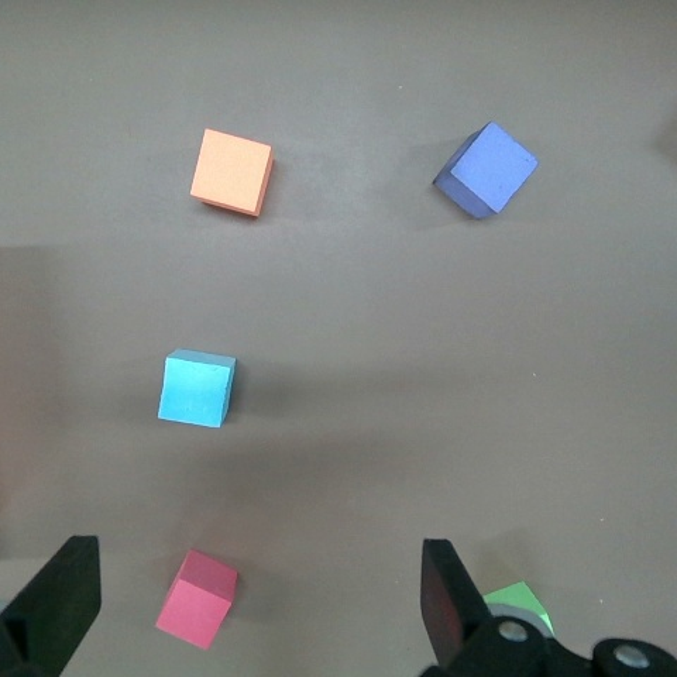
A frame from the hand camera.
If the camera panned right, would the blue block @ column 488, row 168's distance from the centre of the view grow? no
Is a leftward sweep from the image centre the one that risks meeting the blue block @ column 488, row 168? no
